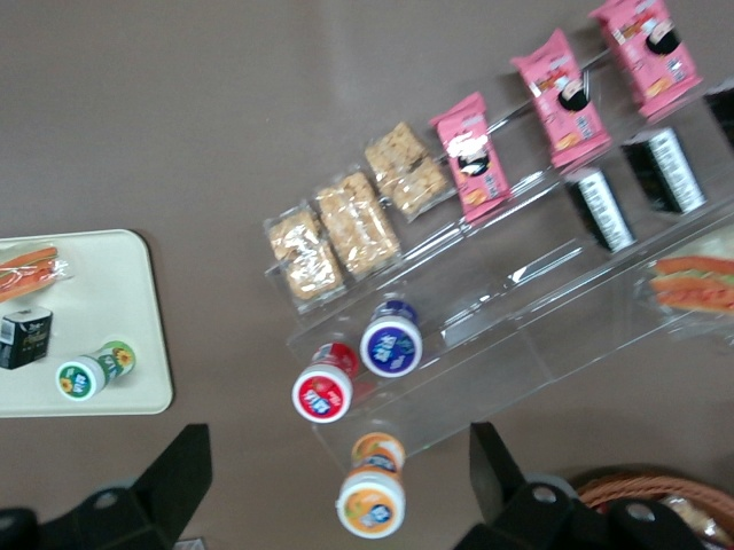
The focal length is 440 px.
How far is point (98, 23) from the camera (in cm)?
54.5
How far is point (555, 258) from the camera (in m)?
0.536
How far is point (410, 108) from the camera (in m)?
0.523
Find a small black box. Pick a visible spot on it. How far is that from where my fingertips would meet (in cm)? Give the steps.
Where the fingertips would meet: pixel (344, 427), depth: about 15.5 cm
Small black box: pixel (24, 329), depth: about 58.7 cm
Ahead = object depth - fingertip depth = 58.7 - 15.5 = 43.2 cm
Right of the fingertips: about -45.6 cm
Down from the fingertips: about 1.9 cm
Distance = sqrt(ahead^2 + right^2 + down^2) = sqrt(43.2^2 + (-45.6)^2 + 1.9^2) = 62.8 cm
